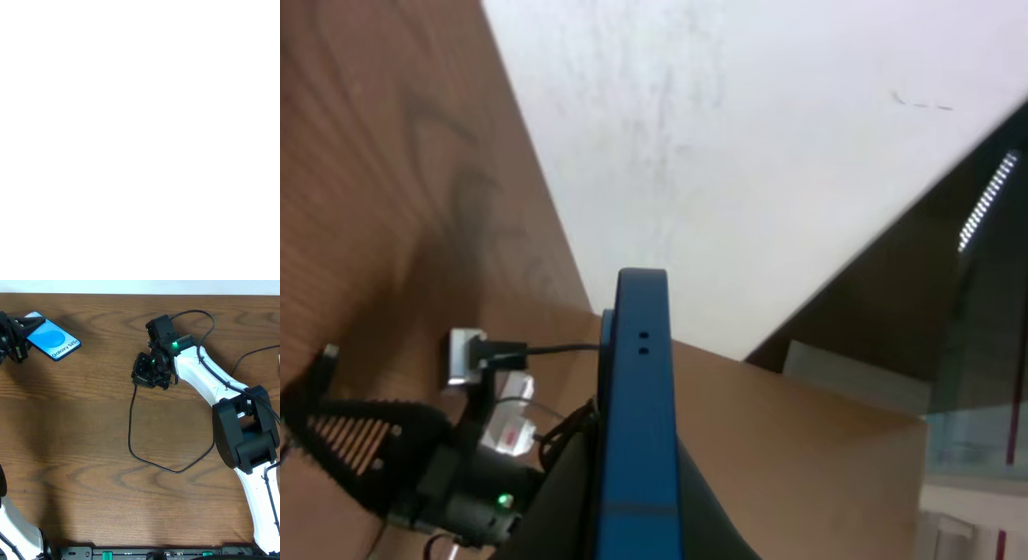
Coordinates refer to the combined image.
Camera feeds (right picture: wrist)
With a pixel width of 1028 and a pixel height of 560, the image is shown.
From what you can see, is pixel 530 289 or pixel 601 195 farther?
pixel 530 289

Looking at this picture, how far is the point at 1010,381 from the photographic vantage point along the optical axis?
9.840 ft

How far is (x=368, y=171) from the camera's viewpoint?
0.299 m

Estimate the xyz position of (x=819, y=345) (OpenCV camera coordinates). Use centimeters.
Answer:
(36.4, 14.2, 113.2)

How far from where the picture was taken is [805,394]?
110.0 centimetres

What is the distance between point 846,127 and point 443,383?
0.334 metres

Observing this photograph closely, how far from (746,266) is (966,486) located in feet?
9.009

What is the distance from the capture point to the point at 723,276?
0.708 meters

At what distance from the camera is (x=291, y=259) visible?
262 mm

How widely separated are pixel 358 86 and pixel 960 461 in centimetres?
363.5

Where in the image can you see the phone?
(639,405)

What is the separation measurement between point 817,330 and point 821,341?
2.6 cm

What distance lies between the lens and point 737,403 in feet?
3.597

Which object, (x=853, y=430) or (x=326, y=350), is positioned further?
(x=853, y=430)

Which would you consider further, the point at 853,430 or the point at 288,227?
the point at 853,430

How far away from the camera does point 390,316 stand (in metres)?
0.370

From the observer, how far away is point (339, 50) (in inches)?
9.84

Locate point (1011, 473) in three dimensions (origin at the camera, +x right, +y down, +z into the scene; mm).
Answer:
(1844, 1003, 2680)
